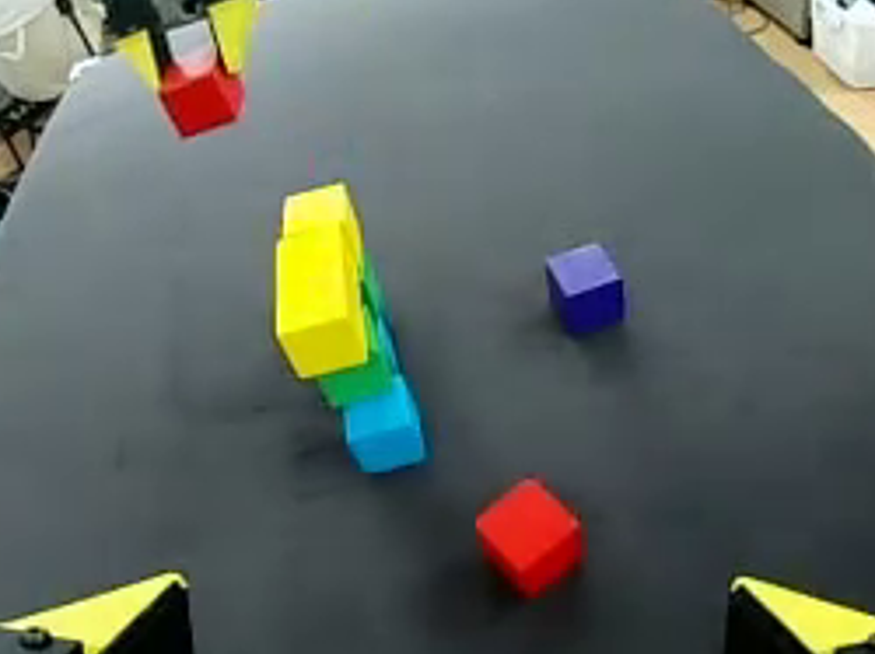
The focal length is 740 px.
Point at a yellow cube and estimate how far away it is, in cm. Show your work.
Position in the image: (316, 285)
Edge pixels: (276, 307), (359, 293)
Span in the image = sqrt((359 - 276)**2 + (307 - 293)**2) = 84 px
Physical span ~ 3.5 cm
Depth = focal length * physical span / span in the image = 740 * 3.5 / 84 = 30.8 cm
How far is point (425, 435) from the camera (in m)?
0.352
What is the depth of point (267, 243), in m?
0.480
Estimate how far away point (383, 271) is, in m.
0.437
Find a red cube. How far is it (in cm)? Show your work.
Position in the image: (533, 540)
Edge pixels: (500, 568), (562, 506)
Span in the image = sqrt((562 - 500)**2 + (568 - 506)**2) = 88 px
Physical span ~ 3.4 cm
Depth = focal length * physical span / span in the image = 740 * 3.4 / 88 = 28.6 cm
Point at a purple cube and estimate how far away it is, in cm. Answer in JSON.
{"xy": [586, 285], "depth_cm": 35.6}
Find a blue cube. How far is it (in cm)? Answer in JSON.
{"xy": [386, 435], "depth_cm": 32.2}
